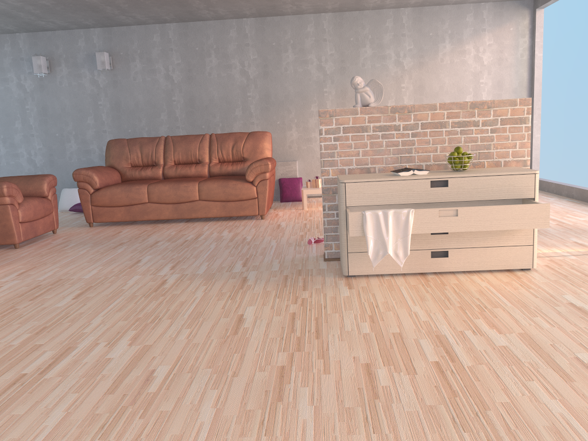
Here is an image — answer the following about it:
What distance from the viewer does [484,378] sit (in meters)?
1.83

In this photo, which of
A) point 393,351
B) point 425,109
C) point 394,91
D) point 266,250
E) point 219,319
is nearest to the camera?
point 393,351

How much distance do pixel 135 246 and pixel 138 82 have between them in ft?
11.2

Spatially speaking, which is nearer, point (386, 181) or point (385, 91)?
point (386, 181)

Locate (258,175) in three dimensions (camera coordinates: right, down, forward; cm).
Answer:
(-38, -48, 546)

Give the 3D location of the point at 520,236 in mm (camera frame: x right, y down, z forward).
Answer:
(1367, 99, 3073)

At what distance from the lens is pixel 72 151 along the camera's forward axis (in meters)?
7.27

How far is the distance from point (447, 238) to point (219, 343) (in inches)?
61.9

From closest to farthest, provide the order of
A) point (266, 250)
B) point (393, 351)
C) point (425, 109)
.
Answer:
point (393, 351) → point (425, 109) → point (266, 250)

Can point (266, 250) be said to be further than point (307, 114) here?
No

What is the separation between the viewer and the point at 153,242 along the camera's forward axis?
15.2 ft

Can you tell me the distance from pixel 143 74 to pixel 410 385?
635 cm

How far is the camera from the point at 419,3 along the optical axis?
656cm

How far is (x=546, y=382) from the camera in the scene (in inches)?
70.0

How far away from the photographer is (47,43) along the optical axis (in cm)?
703

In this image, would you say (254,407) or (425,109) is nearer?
(254,407)

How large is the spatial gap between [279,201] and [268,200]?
1.41m

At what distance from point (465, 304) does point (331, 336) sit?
79 centimetres

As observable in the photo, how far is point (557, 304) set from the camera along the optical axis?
2534mm

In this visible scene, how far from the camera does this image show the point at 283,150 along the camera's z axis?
7.13 meters

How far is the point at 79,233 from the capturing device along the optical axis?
5.27m

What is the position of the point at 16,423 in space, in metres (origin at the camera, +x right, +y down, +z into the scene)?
(-0.93, 0.68, 1.70)

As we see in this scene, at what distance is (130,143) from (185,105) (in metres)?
1.18
